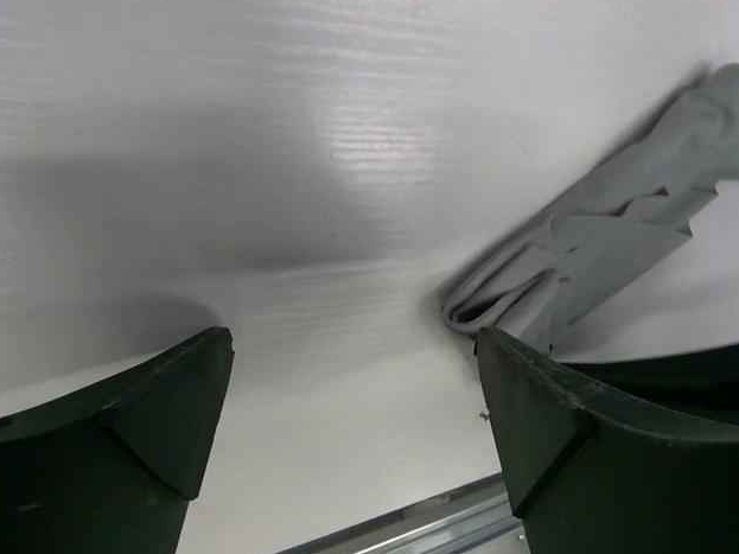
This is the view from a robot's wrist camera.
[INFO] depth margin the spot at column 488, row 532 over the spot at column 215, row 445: 0.185 m
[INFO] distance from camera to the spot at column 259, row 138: 0.124 m
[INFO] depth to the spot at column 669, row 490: 0.055 m
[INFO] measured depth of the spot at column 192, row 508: 0.197 m
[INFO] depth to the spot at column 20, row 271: 0.117 m
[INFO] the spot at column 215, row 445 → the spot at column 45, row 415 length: 0.113 m
